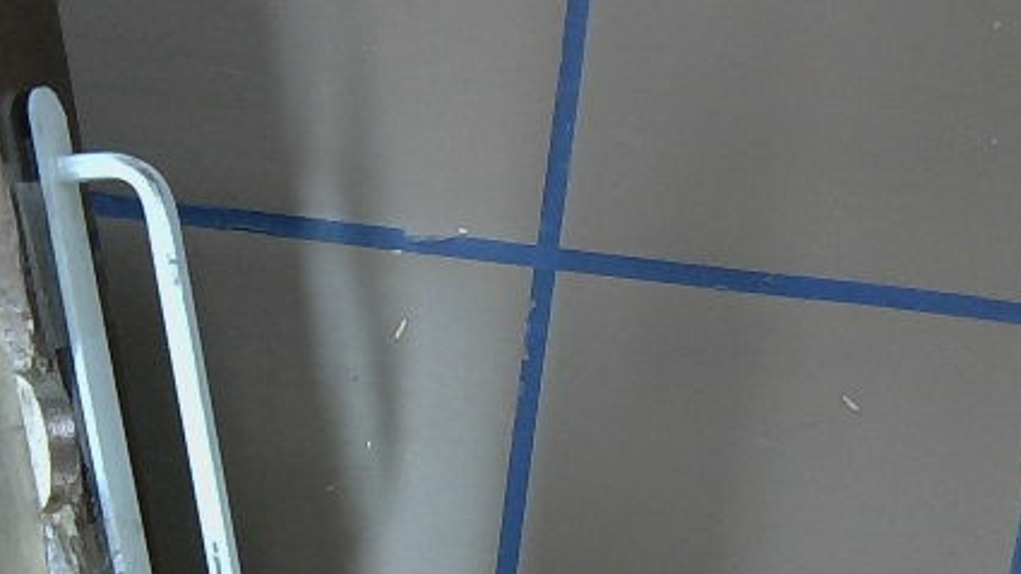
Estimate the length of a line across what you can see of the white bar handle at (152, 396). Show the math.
Physical span ~ 3.7 cm
Opposite edges: (82, 409), (207, 386)
Span in the image = sqrt((207 - 82)**2 + (409 - 386)**2) = 127 px
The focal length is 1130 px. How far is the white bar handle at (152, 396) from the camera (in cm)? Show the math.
Distance = focal length * physical span / span in the image = 1130 * 3.7 / 127 = 32.9 cm
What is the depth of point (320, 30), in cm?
47.8
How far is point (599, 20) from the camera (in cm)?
48.0
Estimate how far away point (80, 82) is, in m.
0.479
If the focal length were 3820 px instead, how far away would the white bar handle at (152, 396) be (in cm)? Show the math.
Distance = focal length * physical span / span in the image = 3820 * 3.7 / 127 = 111.3 cm
